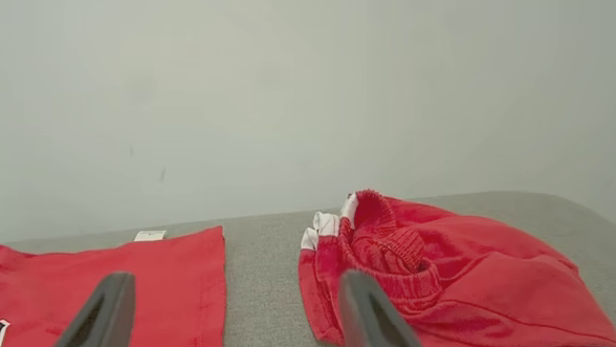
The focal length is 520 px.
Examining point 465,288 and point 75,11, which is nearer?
point 465,288

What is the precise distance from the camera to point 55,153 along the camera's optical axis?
59.5cm

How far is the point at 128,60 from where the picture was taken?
0.572 meters

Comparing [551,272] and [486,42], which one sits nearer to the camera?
[551,272]

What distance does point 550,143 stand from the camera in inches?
26.16

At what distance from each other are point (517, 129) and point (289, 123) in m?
0.272

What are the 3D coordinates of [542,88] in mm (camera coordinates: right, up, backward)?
(268, 96, -640)

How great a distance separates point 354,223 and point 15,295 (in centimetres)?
23.8

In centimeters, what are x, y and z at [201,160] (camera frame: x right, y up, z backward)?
(-12.9, 1.5, -62.1)

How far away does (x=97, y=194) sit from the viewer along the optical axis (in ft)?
2.033

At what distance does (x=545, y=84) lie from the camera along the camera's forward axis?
2.096 feet

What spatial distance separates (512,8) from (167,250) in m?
0.456

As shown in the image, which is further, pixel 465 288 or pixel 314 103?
pixel 314 103

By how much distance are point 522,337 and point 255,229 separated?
24.3 cm

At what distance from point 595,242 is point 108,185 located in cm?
51.3

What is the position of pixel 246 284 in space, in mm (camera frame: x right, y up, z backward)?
(-44, -79, -361)

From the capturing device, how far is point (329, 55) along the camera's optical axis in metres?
0.598

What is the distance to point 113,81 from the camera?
577 millimetres

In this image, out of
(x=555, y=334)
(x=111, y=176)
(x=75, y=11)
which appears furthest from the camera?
(x=111, y=176)

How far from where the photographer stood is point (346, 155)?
25.18 inches

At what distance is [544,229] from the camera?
0.478 m

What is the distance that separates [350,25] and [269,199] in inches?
8.71

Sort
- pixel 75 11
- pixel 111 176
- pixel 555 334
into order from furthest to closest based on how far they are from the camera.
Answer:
pixel 111 176 > pixel 75 11 > pixel 555 334
